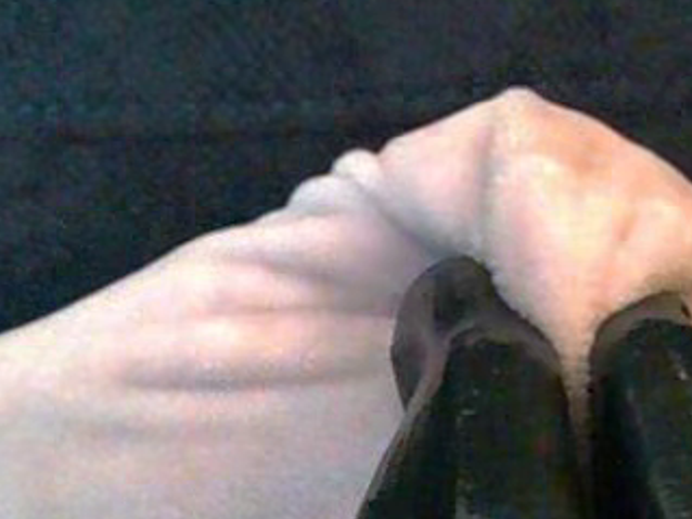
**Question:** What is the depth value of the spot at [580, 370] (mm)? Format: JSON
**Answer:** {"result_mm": 74}

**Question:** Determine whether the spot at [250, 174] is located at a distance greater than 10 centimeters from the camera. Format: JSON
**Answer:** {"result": true}

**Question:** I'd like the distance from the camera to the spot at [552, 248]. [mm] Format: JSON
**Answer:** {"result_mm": 81}

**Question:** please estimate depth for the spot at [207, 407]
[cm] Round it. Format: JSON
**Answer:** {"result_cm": 11}

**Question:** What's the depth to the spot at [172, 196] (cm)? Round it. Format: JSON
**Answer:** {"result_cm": 16}

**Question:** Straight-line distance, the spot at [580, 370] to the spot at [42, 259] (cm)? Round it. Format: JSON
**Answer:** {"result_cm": 13}

